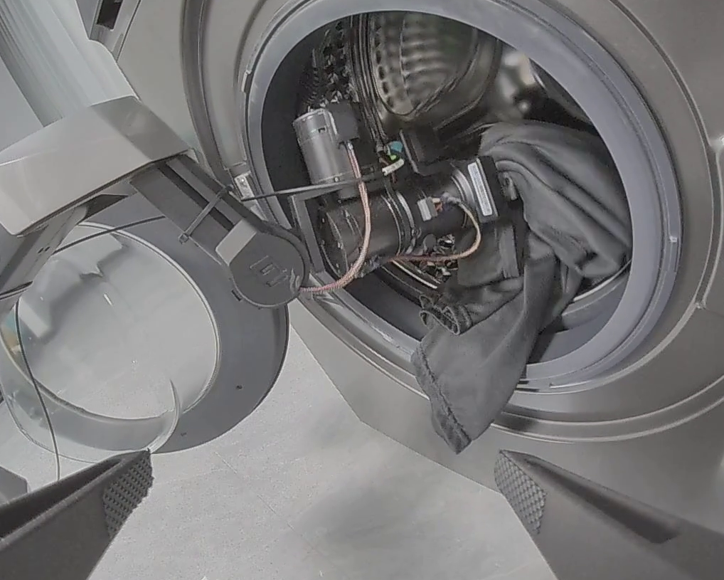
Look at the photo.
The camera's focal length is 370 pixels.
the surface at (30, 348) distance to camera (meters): 0.35
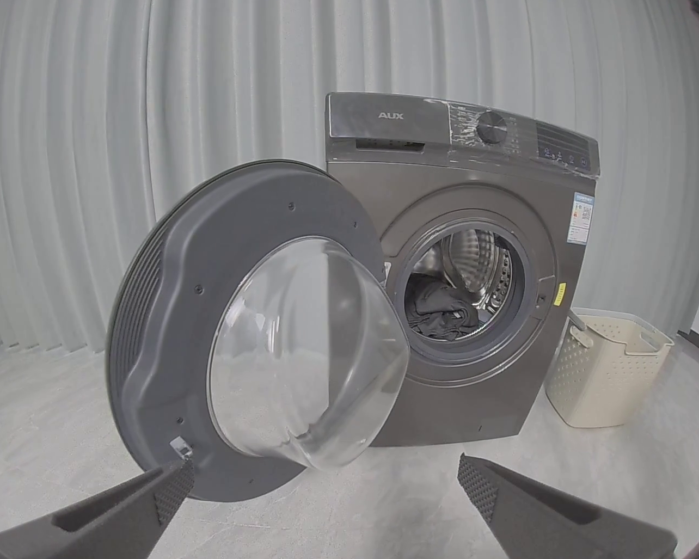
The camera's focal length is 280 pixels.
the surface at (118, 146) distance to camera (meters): 0.83
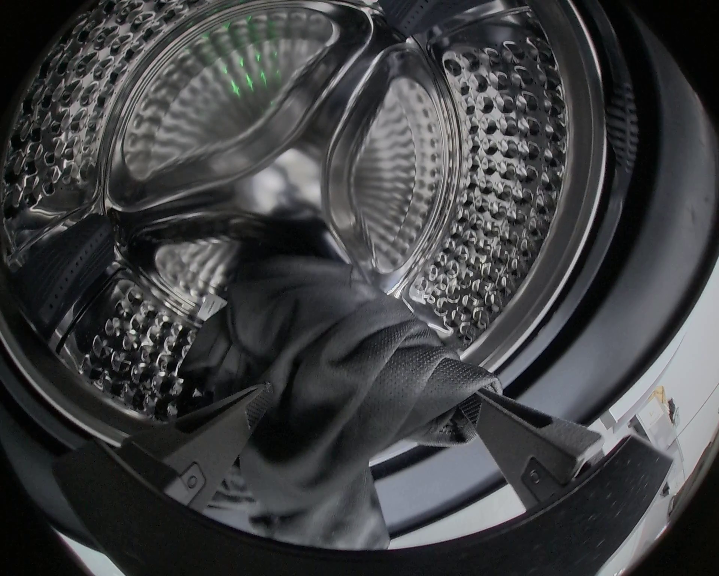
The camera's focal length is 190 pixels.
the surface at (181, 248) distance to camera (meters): 0.19
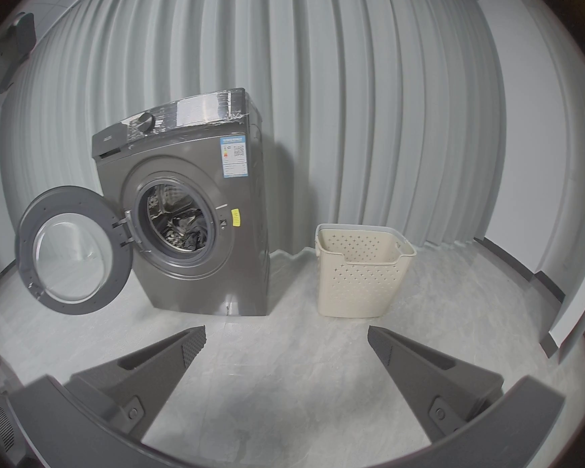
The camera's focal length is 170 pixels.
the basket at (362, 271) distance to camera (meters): 0.60
